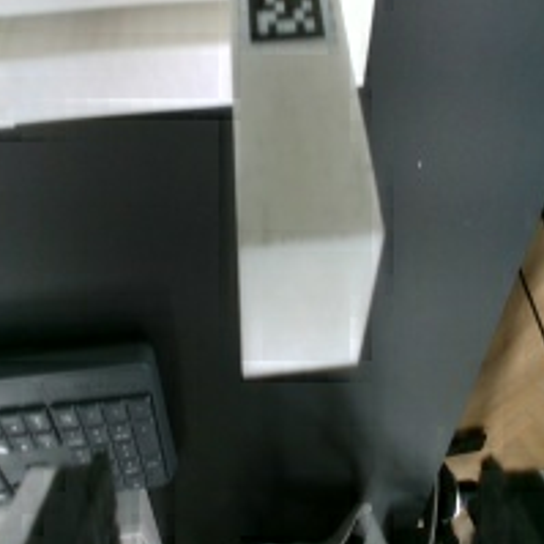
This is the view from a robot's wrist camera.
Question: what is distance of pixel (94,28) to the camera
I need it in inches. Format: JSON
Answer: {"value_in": 7.8}

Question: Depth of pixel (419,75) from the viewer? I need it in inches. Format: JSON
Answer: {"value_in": 10.0}

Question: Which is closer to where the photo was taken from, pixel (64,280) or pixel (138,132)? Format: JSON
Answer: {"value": "pixel (138,132)"}

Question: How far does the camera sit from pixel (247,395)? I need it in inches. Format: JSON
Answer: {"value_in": 15.3}

